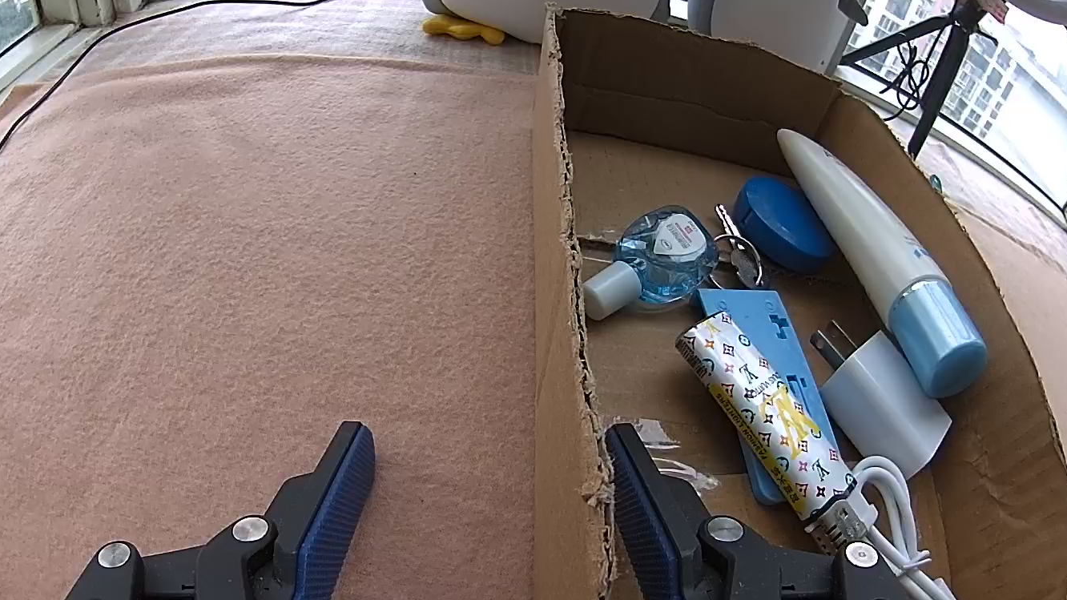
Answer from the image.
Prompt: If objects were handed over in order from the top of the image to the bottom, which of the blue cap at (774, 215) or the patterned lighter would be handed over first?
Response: the blue cap

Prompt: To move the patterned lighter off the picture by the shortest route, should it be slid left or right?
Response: right

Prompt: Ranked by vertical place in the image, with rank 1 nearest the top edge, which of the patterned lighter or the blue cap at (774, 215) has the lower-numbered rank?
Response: the blue cap

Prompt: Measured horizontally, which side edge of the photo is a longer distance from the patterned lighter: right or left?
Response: left

